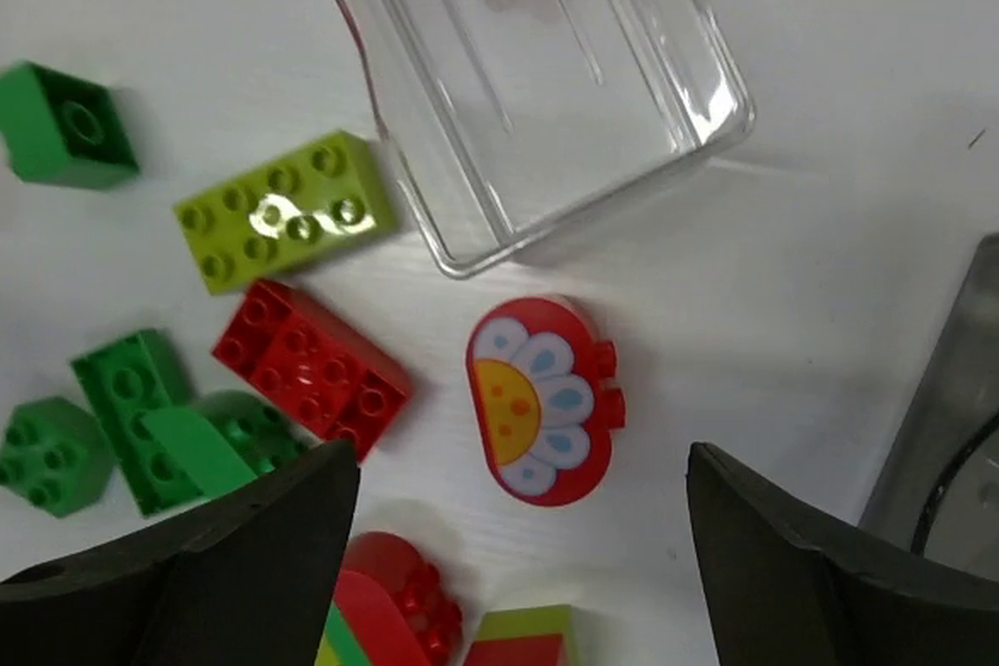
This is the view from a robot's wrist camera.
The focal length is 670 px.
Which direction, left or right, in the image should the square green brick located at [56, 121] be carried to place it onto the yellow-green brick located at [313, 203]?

right

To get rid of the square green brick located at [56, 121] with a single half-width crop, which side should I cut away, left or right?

left

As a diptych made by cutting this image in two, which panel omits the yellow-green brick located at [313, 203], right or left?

right

